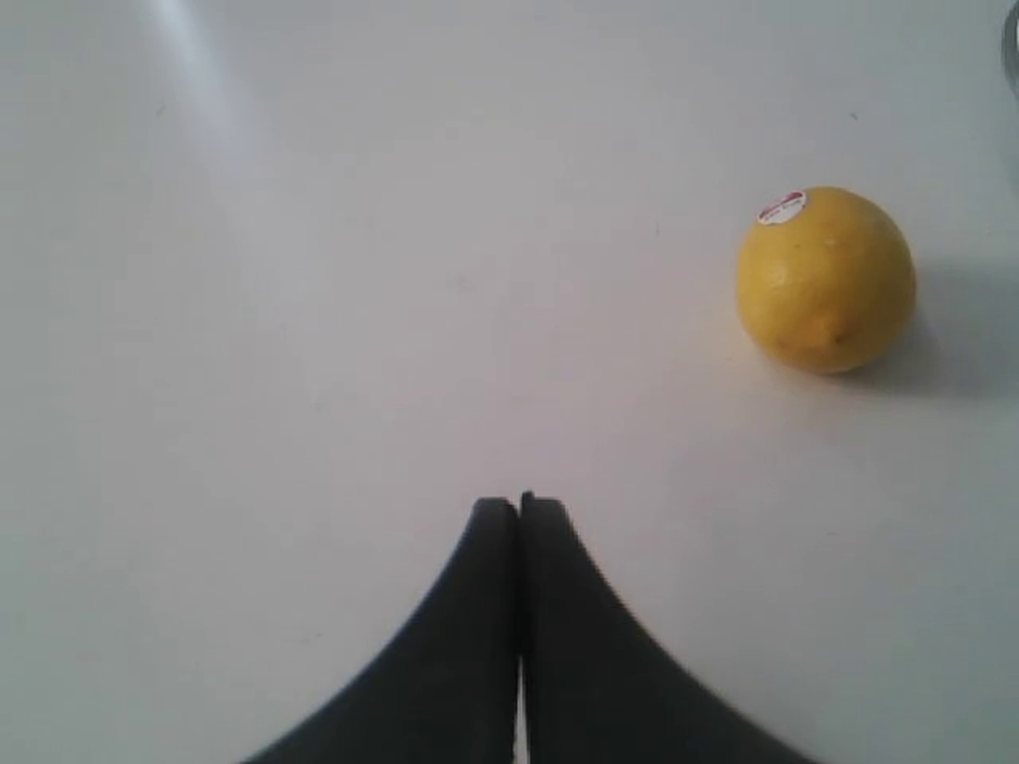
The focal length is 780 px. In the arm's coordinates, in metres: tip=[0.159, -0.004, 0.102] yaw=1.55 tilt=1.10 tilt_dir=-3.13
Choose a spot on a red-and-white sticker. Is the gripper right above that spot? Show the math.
Red-and-white sticker: pixel (784, 210)
Going straight down, the gripper lands at: (539, 760)
Gap right in the image ≈ 0.084 m
Gap up in the image ≈ 0.148 m
Image right, in the arm's axes = (cos(yaw), sin(yaw)) = (cos(1.55), sin(1.55)) = (0.021, 1.000)
Image up, in the arm's axes = (-sin(yaw), cos(yaw)) = (-1.000, 0.021)
Move = gap right × image right + gap up × image up = 0.084 × (0.021, 1.000) + 0.148 × (-1.000, 0.021) = (-0.146, 0.087) m
Target = tip + move = (0.159, -0.004) + (-0.146, 0.087) = (0.013, 0.083) m
Distance to move = √((-0.146)² + 0.087²) = 0.170 m
Lined up (within 0.02 m)? 0.170 ≥ 0.02, so no
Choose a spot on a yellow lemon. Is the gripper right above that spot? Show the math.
Yellow lemon: pixel (825, 290)
Going straight down, the gripper lands at: (539, 760)
Gap right in the image ≈ 0.090 m
Gap up in the image ≈ 0.115 m
Image right, in the arm's axes = (cos(yaw), sin(yaw)) = (cos(1.55), sin(1.55)) = (0.021, 1.000)
Image up, in the arm's axes = (-sin(yaw), cos(yaw)) = (-1.000, 0.021)
Move = gap right × image right + gap up × image up = 0.090 × (0.021, 1.000) + 0.115 × (-1.000, 0.021) = (-0.113, 0.092) m
Target = tip + move = (0.159, -0.004) + (-0.113, 0.092) = (0.046, 0.088) m
Distance to move = √((-0.113)² + 0.092²) = 0.146 m
Lined up (within 0.02 m)? 0.146 ≥ 0.02, so no
